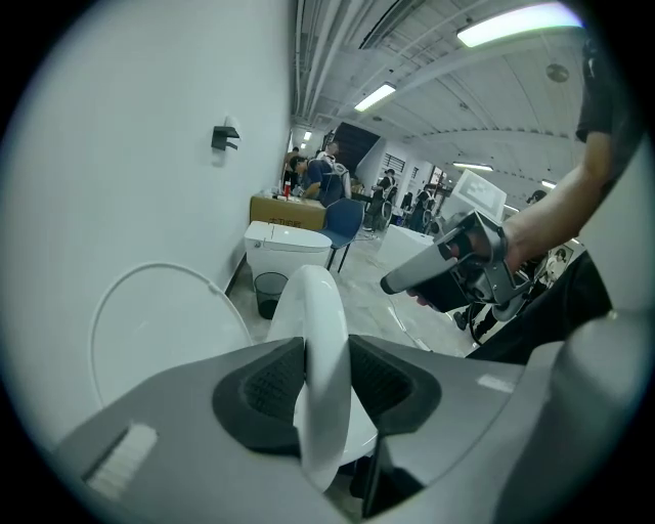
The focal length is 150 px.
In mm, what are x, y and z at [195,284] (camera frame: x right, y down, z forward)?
(-210, 38, 210)

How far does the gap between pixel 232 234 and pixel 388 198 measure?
3.884 m

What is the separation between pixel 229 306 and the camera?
0.317m

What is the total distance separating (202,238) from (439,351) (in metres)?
1.826

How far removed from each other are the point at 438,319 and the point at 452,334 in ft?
0.694

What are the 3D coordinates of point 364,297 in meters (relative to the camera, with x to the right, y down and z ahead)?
(0.396, 0.360, 1.483)

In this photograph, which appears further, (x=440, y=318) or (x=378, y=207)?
(x=378, y=207)

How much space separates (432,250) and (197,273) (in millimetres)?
325

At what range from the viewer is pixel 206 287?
239mm

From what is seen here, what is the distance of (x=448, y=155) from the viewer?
2993 mm

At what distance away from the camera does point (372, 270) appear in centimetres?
199.7

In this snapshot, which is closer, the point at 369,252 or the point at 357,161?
the point at 369,252

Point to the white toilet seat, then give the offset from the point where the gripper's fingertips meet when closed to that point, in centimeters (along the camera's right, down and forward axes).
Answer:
(322, 338), offset (-0.9, -0.3, -1.5)

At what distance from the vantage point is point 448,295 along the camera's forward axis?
0.167 metres

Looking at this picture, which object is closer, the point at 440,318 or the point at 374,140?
the point at 440,318

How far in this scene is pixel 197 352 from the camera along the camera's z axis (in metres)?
0.176

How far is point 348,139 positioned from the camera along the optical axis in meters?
3.751

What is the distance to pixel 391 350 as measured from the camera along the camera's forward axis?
74mm
